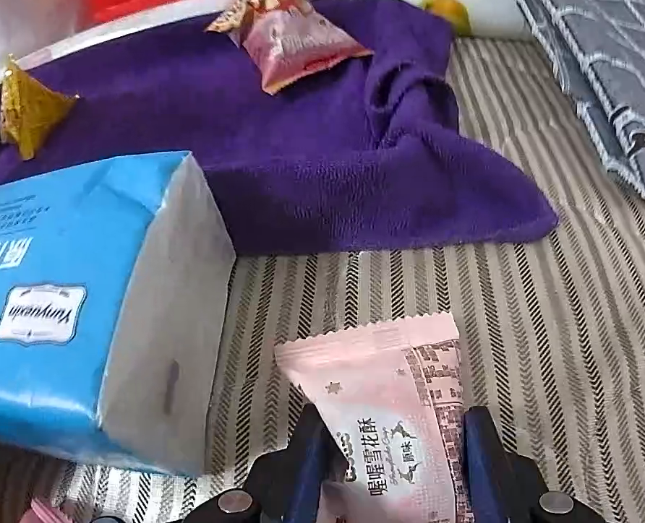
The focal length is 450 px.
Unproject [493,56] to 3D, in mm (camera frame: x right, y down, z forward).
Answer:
(114, -148, 275)

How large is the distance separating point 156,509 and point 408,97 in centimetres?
16.8

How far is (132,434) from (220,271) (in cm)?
7.2

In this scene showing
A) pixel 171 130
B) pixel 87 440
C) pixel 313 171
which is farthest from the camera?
pixel 171 130

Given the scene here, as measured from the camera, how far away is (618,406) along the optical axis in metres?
0.112

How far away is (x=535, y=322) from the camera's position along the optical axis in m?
0.136

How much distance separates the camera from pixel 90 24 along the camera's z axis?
0.383 meters

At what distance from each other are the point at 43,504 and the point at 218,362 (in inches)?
3.12

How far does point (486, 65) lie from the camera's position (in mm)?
265

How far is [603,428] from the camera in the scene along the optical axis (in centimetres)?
10.9

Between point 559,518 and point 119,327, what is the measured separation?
0.096 m

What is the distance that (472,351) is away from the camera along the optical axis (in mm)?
133

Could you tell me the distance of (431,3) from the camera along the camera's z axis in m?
0.277

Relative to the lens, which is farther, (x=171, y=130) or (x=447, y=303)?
(x=171, y=130)

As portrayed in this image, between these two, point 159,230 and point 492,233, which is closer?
point 159,230

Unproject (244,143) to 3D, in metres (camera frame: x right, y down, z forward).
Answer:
(-0.039, -0.058, 0.214)

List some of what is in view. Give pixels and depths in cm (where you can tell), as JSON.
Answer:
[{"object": "purple towel", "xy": [279, 139], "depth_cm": 21.1}, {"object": "pale pink snack packet", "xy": [387, 443], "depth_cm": 9.1}, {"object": "blue tissue pack", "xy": [26, 298], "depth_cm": 9.3}, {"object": "pink snack bag", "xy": [293, 42], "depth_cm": 23.1}, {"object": "yellow triangular snack", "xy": [26, 110]}]

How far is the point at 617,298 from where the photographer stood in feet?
0.452
